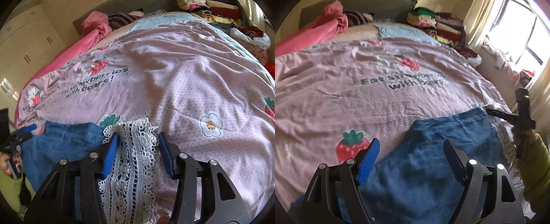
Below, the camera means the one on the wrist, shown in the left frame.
Please report the distance between the lens and the point at (63, 134). Measure in cm. 16.6
Please report the distance between the lens and the point at (108, 62). Measure in cm. 30.8
Please report the distance between the lens and the point at (198, 111). Measure in cm. 11.0
Please report the distance between the lens and the point at (99, 116). Measure in cm. 17.6
